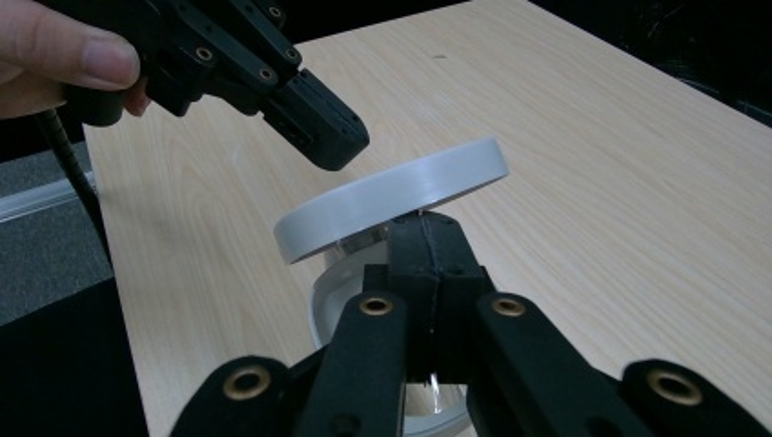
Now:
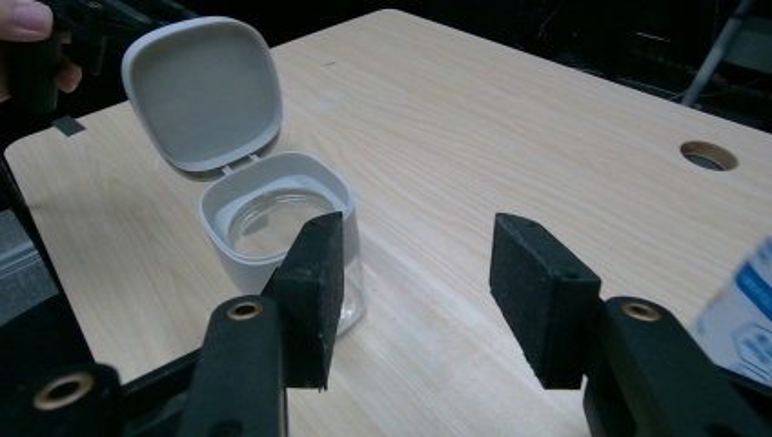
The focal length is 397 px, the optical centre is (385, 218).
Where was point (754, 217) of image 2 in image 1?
out of view
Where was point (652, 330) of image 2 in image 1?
on the gripper
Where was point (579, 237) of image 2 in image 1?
[755, 374]
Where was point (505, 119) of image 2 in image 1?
[651, 172]
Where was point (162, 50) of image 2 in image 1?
moved
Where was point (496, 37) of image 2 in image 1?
[601, 30]
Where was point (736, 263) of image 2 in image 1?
out of view
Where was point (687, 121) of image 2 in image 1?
out of view
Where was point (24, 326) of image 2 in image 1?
[77, 313]
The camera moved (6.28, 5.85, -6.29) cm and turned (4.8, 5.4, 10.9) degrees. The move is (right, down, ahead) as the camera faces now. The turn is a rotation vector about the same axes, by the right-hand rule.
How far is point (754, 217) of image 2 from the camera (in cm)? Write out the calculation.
Match in image 1: out of view, so can't triangulate
Depth ~ 33.2 cm
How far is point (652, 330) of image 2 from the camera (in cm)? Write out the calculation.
Match in image 1: it moves with the camera, so can't triangulate
Depth ~ 6.2 cm
